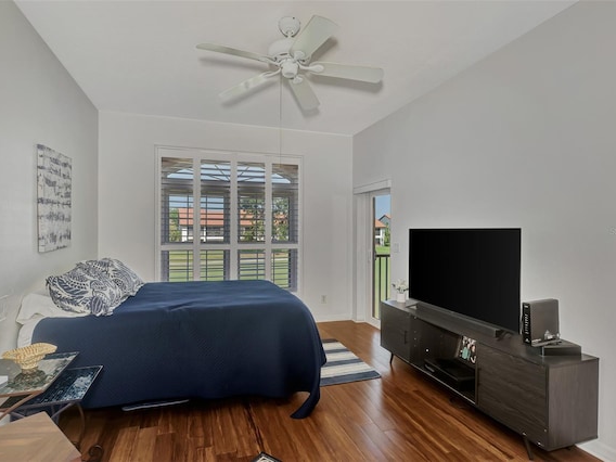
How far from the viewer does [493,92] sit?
2.81 meters

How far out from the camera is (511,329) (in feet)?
7.51

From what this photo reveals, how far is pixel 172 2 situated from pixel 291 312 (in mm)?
2180

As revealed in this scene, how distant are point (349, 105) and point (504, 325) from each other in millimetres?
2686

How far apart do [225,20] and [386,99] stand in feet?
6.41

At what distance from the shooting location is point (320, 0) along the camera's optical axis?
2.12 m

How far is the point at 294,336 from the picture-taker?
258 cm

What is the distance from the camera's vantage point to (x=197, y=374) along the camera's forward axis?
94.8 inches

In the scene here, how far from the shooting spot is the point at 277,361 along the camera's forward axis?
2547 millimetres

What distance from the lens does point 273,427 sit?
2.31m

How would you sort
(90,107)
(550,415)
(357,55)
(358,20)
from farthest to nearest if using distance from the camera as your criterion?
(90,107), (357,55), (358,20), (550,415)

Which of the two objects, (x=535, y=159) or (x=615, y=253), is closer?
(x=615, y=253)

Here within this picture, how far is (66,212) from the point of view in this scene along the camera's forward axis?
120 inches

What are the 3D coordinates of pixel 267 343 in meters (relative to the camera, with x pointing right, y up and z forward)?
(-0.29, -0.81, 2.53)

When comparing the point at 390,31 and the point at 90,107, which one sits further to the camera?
the point at 90,107

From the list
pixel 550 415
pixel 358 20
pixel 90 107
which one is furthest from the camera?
pixel 90 107

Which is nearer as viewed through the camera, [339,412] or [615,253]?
[615,253]

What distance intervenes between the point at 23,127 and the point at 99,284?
1.13 m

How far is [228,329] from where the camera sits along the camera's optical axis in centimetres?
247

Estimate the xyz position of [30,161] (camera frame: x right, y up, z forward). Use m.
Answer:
(-1.88, 0.47, 2.36)

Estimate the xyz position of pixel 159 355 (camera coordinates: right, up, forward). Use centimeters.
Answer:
(-99, -83, 234)

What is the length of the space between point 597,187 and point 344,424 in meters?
2.14

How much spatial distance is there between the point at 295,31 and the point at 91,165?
286 centimetres
